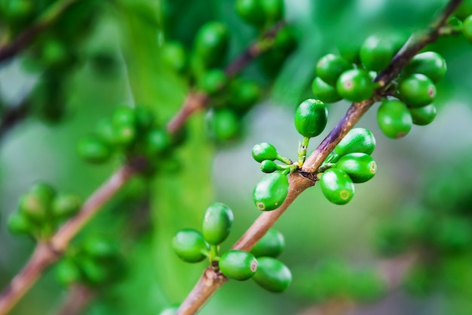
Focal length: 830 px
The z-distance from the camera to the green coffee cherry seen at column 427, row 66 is 29.6 centimetres.
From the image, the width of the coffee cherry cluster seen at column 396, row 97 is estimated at 4.4 centimetres.
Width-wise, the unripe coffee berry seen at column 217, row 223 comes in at 1.0 centimetres.
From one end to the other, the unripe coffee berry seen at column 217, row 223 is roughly 1.5 centimetres.
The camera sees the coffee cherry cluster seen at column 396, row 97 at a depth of 30.0 centimetres.
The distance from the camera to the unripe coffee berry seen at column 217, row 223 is 29.1 centimetres.
